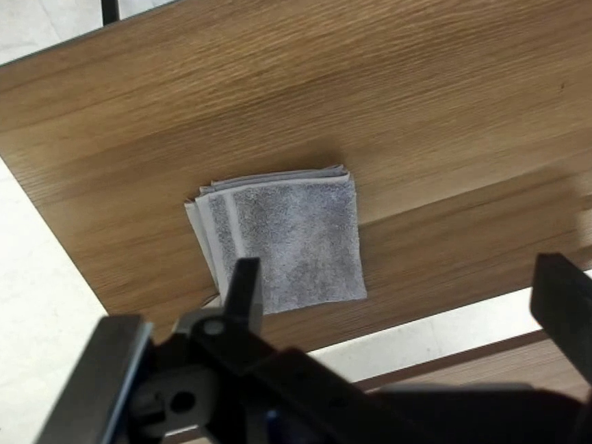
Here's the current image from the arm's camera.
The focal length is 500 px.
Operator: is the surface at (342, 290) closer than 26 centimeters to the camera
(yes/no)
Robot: No.
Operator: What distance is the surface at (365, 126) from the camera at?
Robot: The depth is 51.3 centimeters.
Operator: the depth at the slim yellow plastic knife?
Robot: I can't spot any slim yellow plastic knife.
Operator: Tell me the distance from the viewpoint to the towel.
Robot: About 53.2 centimeters from the camera.
